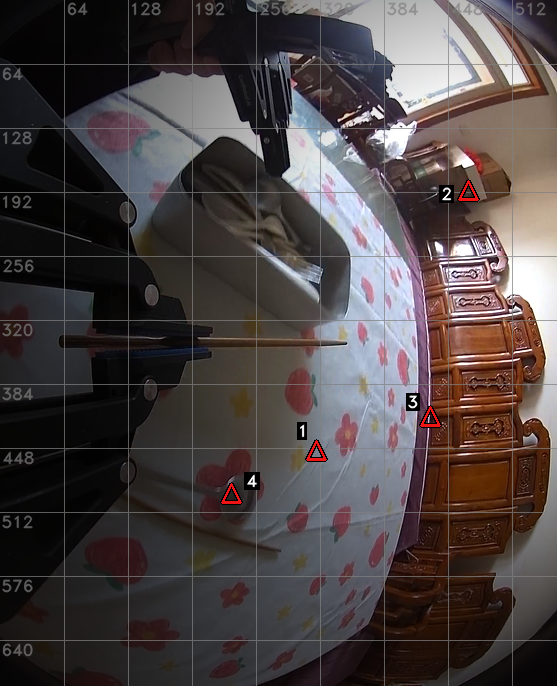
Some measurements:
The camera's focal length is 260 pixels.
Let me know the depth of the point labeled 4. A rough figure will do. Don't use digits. One hundred ninety-two millimetres.
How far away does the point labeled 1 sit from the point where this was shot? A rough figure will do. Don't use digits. Two hundred seventy-five millimetres.
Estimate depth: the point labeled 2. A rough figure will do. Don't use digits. One thousand two hundred ninety-five millimetres.
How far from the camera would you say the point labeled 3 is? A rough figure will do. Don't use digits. One thousand thirty-two millimetres.
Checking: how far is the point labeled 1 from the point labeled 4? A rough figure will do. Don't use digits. One hundred nineteen millimetres.
